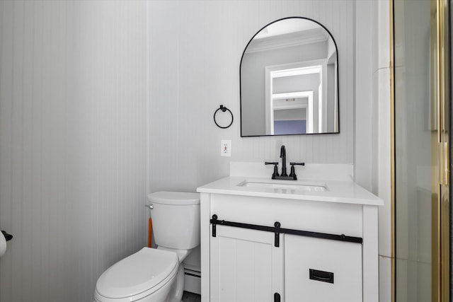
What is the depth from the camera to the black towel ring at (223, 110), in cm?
161.2
